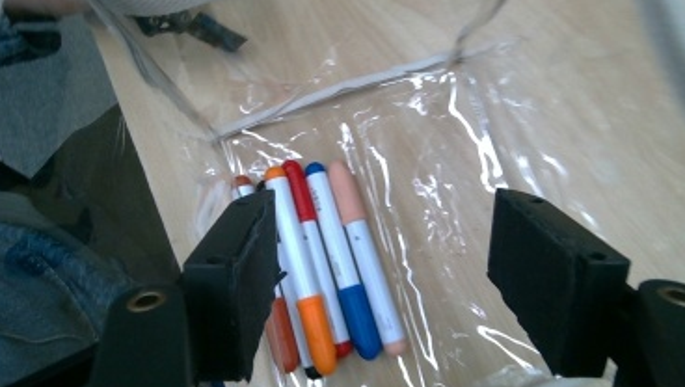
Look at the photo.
Does the camera see point x=282, y=333 at a greater distance than point x=118, y=75?
A: No B: Yes

A: No

Does the camera see the markers @ x=334, y=253 at a greater distance than point x=319, y=51?
A: Yes B: No

B: No

Does the camera see point x=676, y=315 at a greater distance than point x=663, y=242?
A: No B: Yes

A: No

Check: point x=356, y=80 nearer than 6in to camera?
A: No B: Yes

A: No

Estimate the camera's range to point x=237, y=80.
A: 12.6in B: 6.1in

A: 12.6in

How far does point x=282, y=333 sit from the markers @ x=334, y=253?
A: 3.5in B: 1.6in C: 2.3in

C: 2.3in

